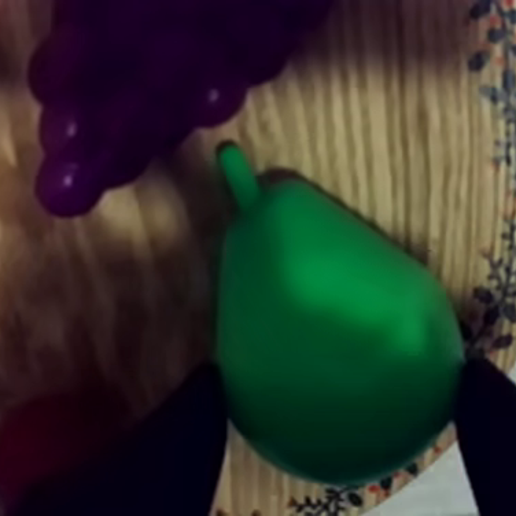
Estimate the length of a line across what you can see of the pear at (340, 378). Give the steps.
Real size ≈ 7.7 cm
Opposite edges: (340, 201), (340, 485)
Apparent size = 485 - 201 = 284 px
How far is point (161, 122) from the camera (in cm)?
11.7
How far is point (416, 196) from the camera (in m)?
0.169
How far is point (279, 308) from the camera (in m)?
0.123
